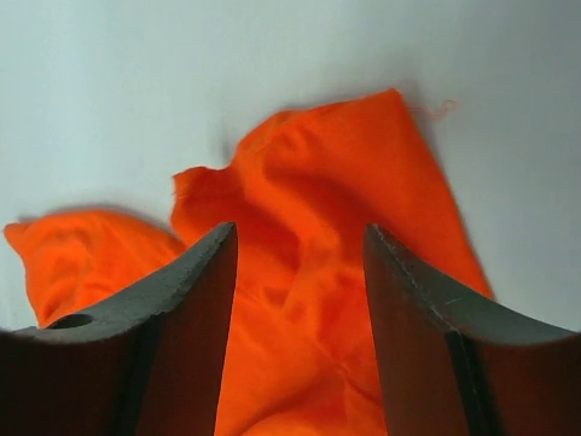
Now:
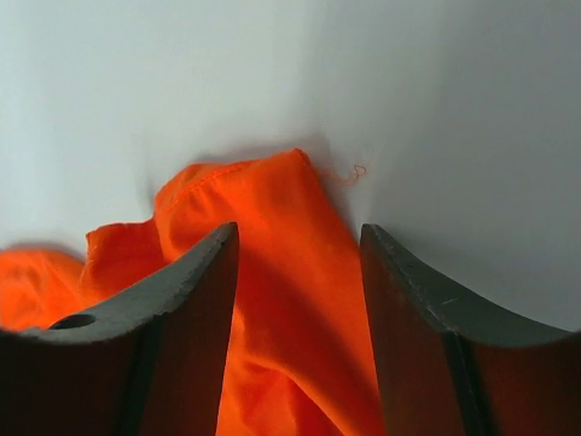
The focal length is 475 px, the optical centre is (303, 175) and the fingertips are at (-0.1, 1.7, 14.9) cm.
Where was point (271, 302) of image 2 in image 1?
[360, 224]
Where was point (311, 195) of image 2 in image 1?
[404, 128]
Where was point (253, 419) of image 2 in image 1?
[328, 336]
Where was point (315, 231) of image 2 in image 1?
[406, 160]
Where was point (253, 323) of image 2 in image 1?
[346, 239]
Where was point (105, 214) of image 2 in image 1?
[180, 165]
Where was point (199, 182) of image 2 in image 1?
[293, 123]
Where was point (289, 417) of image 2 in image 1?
[367, 332]
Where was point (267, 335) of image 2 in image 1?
[358, 249]
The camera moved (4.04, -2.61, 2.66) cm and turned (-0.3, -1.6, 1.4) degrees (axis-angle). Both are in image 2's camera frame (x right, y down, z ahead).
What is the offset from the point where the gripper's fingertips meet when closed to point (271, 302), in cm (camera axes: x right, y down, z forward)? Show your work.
Same point in image 1: (360, 224)
Lens distortion: small
With the camera's turn undone = (360, 224) rotated by (0.3, 1.6, -1.4) degrees = (375, 220)
Shift in x = 375 − 271 = 104 px
Pixels from centre = 375 − 303 = 72 px
Depth = (focal length × move right − pixels from centre × move ahead) ÷ shift = (475 × 4.04 − 72 × 2.66) ÷ 104 = (1919 − 191.52) ÷ 104 = 1727.48 ÷ 104 = 16.6 cm
Right of the camera = (x − centre x) × depth ÷ focal length = (271 − 303) × 16.6 ÷ 475 = -1.1 cm
Down from the camera = (y − centre y) × depth ÷ focal length = (302 − 175) × 16.6 ÷ 475 = 4.4 cm
From the fingertips = (right, down, depth) − fingertips = (-1.1, 4.4, 16.6) − (-0.1, 1.7, 14.9) = (-1.0, 2.7, 1.7) cm
If I closed now, would that point be between the fingertips? no
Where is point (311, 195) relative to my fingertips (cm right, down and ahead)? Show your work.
Same point in image 1: (404, 128)
Lens distortion: small
With the camera's turn undone = (404, 128) rotated by (0.3, 1.6, -1.4) degrees = (417, 123)
Shift in x = 417 − 311 = 106 px
Pixels from centre = 417 − 303 = 114 px
Depth = (focal length × move right − pixels from centre × move ahead) ÷ shift = (475 × 4.04 − 114 × 2.66) ÷ 106 = (1919 − 303.24) ÷ 106 = 1615.76 ÷ 106 = 15.2 cm
Right of the camera = (x − centre x) × depth ÷ focal length = (311 − 303) × 15.2 ÷ 475 = 0.3 cm
Down from the camera = (y − centre y) × depth ÷ focal length = (195 − 175) × 15.2 ÷ 475 = 0.6 cm
From the fingertips = (right, down, depth) − fingertips = (0.3, 0.6, 15.2) − (-0.1, 1.7, 14.9) = (0.4, -1.1, 0.3) cm
If I closed now, would that point be between the fingertips? maybe
